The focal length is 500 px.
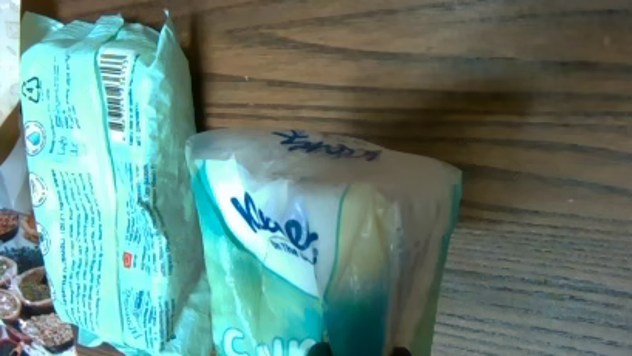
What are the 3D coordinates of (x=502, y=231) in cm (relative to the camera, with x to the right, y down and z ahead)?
(5.5, 1.6, 14.3)

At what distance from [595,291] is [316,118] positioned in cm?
9.9

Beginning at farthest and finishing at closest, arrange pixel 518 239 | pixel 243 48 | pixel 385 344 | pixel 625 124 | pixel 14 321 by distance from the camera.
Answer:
pixel 14 321 → pixel 243 48 → pixel 518 239 → pixel 625 124 → pixel 385 344

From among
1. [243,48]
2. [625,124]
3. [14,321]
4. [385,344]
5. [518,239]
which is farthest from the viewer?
[14,321]

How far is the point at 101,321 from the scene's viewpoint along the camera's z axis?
19.6 centimetres

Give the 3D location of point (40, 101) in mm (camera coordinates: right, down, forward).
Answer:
(-97, -27, 192)

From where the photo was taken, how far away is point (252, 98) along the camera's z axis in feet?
0.56

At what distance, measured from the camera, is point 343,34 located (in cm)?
15.0

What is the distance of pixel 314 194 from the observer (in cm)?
8.8

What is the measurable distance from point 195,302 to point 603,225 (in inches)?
5.48

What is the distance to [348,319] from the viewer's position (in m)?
0.08

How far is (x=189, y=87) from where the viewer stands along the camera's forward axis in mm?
173

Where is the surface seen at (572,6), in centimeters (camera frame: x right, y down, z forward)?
(6.4, -4.3, 11.9)

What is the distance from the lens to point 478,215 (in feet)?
0.47

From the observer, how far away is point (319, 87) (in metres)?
0.16

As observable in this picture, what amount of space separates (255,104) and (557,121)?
9.5 centimetres

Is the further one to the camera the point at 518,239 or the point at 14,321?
the point at 14,321

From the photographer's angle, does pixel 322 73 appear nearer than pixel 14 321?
Yes

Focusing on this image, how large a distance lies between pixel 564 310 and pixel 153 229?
0.432 ft

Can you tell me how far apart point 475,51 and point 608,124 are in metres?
0.04

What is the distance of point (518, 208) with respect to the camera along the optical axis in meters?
0.14

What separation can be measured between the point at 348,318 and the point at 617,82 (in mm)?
92

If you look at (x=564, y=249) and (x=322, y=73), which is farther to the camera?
(x=322, y=73)
